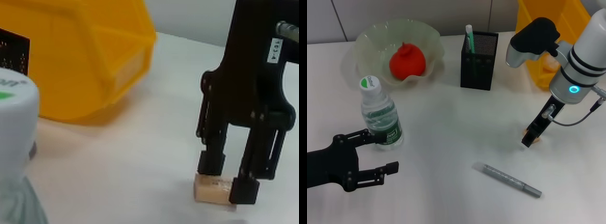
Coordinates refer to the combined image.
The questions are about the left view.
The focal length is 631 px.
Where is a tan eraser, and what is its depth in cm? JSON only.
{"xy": [214, 190], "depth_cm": 46.3}
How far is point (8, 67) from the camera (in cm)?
41.6
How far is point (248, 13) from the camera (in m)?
0.405
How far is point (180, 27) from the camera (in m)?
0.905
